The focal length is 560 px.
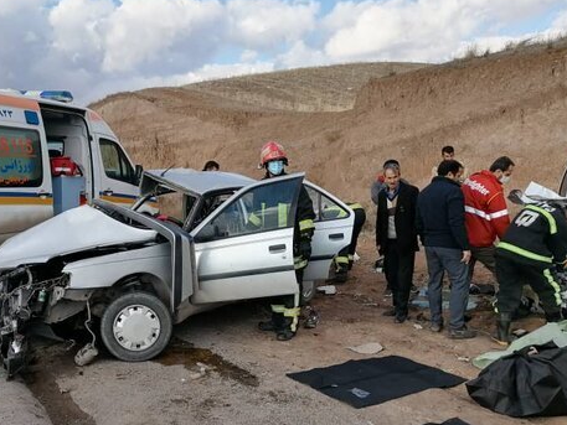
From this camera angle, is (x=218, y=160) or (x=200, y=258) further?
(x=218, y=160)

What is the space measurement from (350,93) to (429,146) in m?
17.2

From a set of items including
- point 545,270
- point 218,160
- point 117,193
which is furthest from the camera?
point 218,160

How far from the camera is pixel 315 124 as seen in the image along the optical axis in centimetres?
1977

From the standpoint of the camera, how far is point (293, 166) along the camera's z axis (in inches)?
709

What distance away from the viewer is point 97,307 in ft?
16.1

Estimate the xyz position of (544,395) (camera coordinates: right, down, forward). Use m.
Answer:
(1.84, 1.30, 4.08)

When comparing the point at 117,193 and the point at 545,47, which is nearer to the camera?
the point at 117,193

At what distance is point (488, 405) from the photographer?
4.18 meters

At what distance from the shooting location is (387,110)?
1671 cm

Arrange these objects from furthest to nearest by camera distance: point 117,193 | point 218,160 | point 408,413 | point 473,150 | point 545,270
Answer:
point 218,160 → point 473,150 → point 117,193 → point 545,270 → point 408,413

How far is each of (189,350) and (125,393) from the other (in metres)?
1.18

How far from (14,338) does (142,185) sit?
94.4 inches

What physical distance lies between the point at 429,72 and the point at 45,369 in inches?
549

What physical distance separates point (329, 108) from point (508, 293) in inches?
864

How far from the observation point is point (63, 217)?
5.53m

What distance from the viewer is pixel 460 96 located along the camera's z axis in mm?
15123

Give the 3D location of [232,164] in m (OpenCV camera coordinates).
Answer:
(-1.86, -1.75, 20.58)

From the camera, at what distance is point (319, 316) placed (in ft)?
22.2

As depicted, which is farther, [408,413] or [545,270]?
[545,270]

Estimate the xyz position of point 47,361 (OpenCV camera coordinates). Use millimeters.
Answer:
(-2129, 1343, 4901)

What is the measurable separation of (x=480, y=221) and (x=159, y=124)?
21.0 metres

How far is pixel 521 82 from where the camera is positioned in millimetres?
14071
